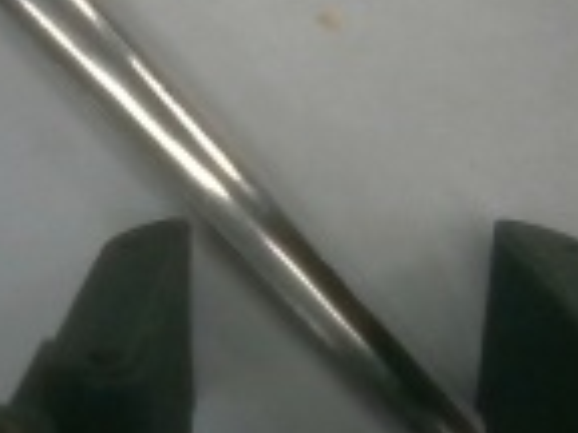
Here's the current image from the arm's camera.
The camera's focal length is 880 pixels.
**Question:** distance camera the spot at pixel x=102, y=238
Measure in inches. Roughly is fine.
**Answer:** 4 in

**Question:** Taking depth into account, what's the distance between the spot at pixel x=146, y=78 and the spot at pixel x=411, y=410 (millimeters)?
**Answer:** 54 mm

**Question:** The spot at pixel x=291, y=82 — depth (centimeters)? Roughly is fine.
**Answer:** 11 cm

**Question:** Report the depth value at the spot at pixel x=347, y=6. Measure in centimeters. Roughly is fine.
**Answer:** 11 cm

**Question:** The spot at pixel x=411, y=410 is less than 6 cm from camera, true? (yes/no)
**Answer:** no

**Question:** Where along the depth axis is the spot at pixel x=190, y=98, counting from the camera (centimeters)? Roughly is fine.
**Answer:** 11 cm

